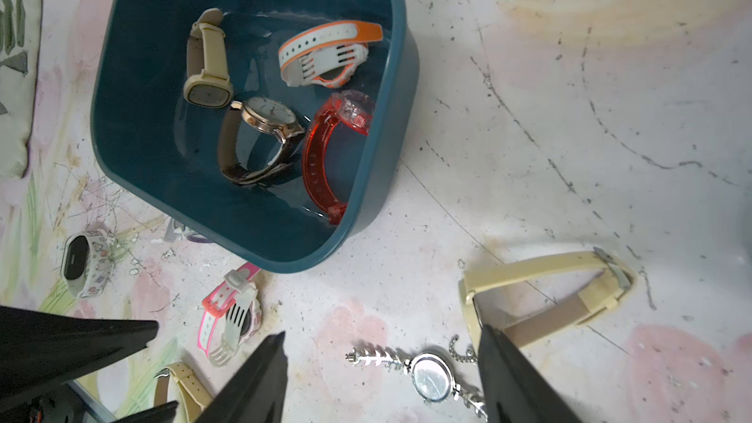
Query: Compute the lateral displacement of the cream square watch at pixel column 544, row 290 from the center of the fingertips.
Result: right by 0.087 metres
Query: how far ahead of the gripper tips is the cream square watch at pixel column 544, row 290 along its axis
Result: approx. 0.064 metres
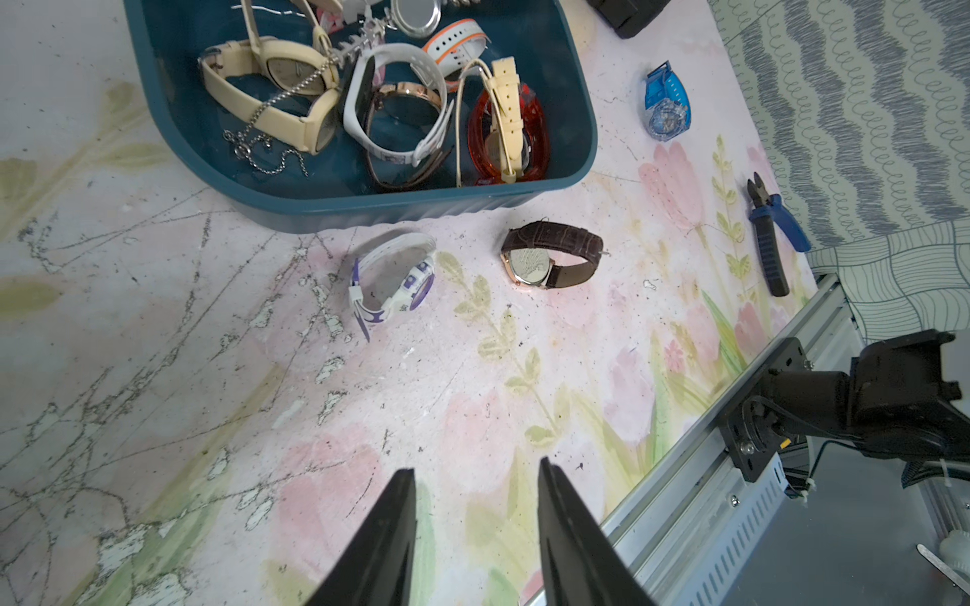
Query: Compute the lateral displacement of the blue watch from the center of the fingertips.
Result: right by 0.196 metres
Query: how far ahead of the gripper tips is the blue watch along its axis
Result: approx. 0.335 metres
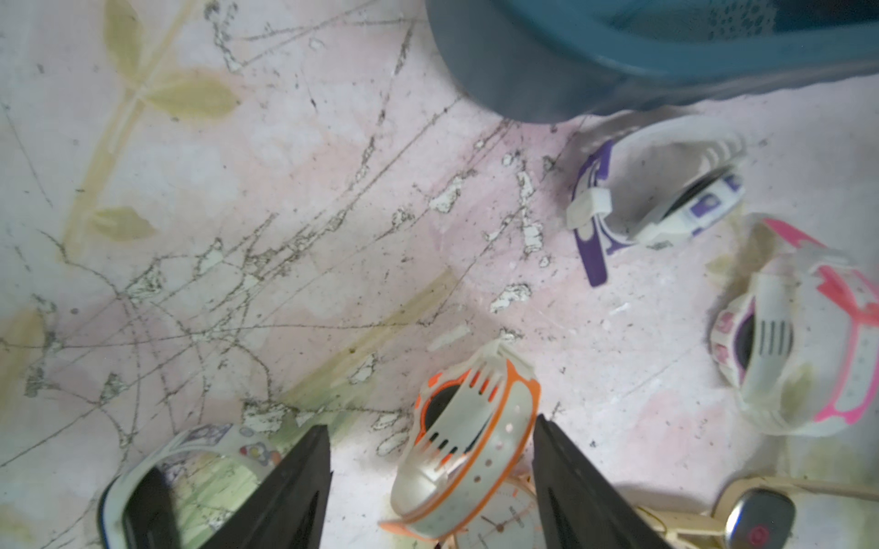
Query: Compute the lateral displacement of the orange-and-white watch at pixel column 470, row 428 from the center of the fingertips.
Result: right by 0.012 metres
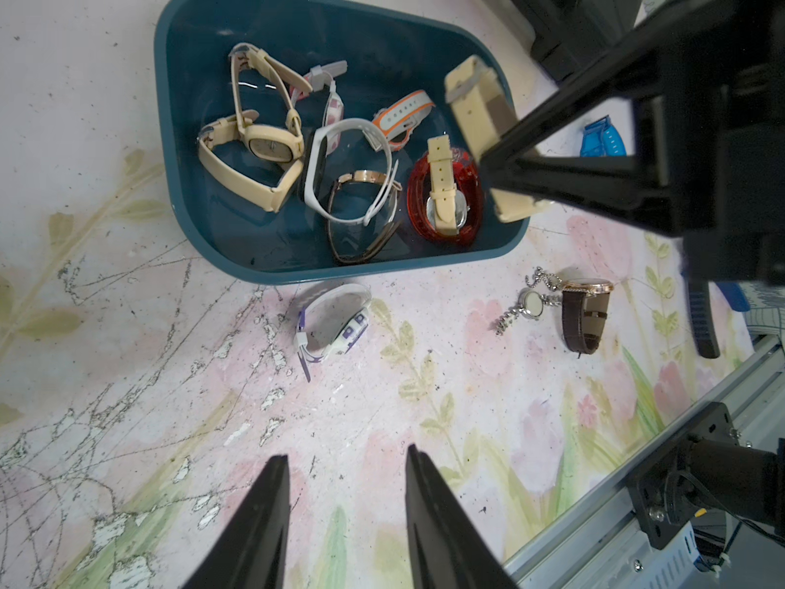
Query: Compute the lateral displacement of the brown-strap watch at pixel column 584, row 316 from the center of the fingertips.
Result: right by 0.245 metres
